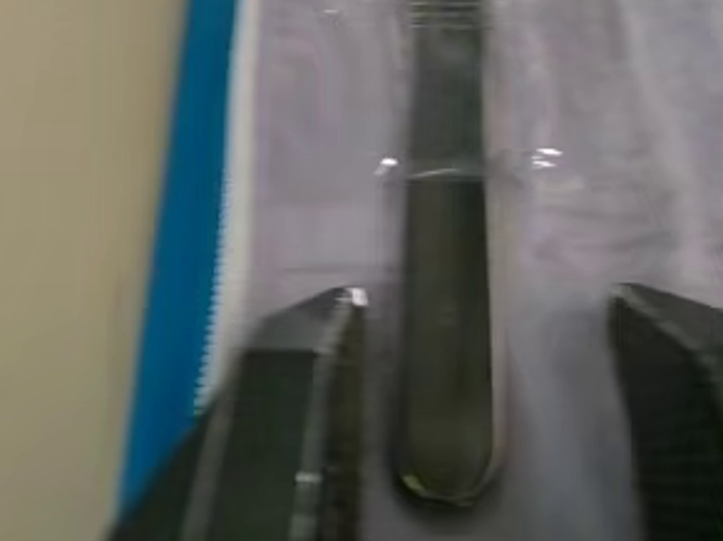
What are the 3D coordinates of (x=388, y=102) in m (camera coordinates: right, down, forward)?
(0.003, -0.021, 0.121)

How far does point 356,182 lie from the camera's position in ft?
0.377

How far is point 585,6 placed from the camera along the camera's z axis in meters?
0.131

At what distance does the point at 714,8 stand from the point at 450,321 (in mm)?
63

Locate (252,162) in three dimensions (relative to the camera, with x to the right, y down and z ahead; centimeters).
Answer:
(-1.3, -1.3, 11.7)

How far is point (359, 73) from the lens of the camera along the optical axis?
4.83 inches

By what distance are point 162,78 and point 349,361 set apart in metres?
0.055

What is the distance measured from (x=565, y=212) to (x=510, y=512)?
37mm

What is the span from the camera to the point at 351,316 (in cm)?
10.0

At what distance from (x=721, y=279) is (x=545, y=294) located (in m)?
0.021

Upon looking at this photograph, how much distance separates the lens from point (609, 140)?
0.120m

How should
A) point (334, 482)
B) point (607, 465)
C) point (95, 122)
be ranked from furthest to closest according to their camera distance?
point (95, 122) → point (607, 465) → point (334, 482)

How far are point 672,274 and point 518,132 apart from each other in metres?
0.025

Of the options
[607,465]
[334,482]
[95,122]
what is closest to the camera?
[334,482]

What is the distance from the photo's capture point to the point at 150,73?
0.423ft

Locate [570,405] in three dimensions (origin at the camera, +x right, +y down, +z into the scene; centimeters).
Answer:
(2.2, 1.4, 10.3)

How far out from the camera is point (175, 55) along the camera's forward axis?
0.130 m

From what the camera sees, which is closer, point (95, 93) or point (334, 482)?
point (334, 482)

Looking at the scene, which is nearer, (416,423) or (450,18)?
(416,423)

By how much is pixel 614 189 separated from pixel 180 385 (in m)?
0.056

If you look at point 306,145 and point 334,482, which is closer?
point 334,482

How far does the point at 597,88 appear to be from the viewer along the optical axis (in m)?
0.124

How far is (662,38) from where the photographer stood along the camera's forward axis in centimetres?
12.9
